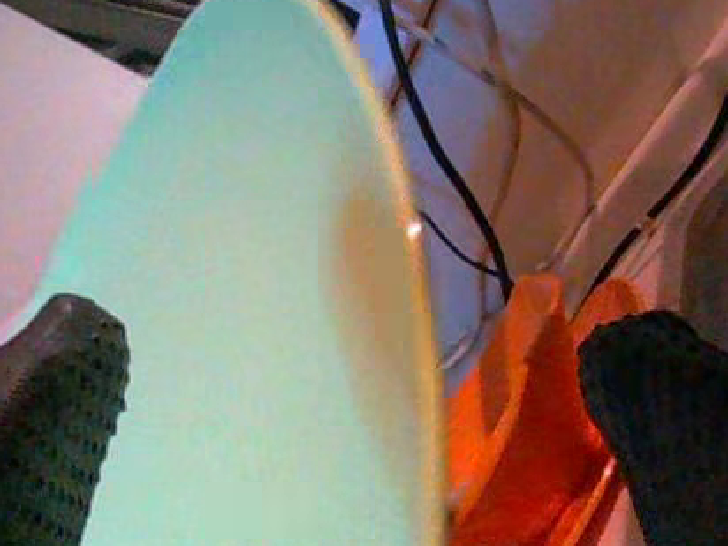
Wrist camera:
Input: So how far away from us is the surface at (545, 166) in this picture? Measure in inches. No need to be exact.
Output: 20 inches
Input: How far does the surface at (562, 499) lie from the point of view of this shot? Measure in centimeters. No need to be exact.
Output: 37 centimeters
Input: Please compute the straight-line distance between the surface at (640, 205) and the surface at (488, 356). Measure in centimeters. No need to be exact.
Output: 14 centimeters
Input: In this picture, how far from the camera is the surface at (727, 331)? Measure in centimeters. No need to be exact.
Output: 33 centimeters
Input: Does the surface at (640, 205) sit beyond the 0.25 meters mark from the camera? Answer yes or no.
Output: Yes
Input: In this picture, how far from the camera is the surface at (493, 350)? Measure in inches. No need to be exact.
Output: 19 inches
